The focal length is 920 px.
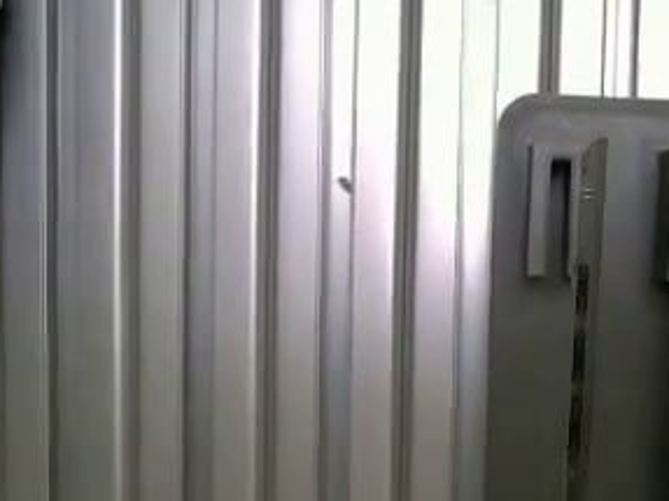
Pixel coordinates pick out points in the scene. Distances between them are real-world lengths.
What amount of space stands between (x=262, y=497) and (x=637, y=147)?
5.87 inches

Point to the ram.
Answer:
[574,364]

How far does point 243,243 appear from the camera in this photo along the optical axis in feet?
0.905

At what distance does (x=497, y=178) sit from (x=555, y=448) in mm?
79

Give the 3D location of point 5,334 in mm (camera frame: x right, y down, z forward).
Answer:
(-95, 25, 287)

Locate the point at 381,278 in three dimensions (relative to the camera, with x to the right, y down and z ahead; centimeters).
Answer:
(1.4, 0.8, 26.9)

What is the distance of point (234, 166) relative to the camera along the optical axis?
27.6 cm

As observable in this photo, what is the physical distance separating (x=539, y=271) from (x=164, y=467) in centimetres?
12.8

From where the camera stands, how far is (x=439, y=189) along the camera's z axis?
0.266m

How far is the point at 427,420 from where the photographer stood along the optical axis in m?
0.267

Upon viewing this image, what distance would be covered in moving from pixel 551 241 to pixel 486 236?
0.096 ft

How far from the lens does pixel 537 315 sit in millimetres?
254

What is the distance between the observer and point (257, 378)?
10.85 inches

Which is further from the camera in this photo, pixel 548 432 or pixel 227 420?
pixel 227 420

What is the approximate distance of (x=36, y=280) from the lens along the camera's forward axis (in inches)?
11.24

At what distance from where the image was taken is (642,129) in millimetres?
247

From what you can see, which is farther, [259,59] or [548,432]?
[259,59]
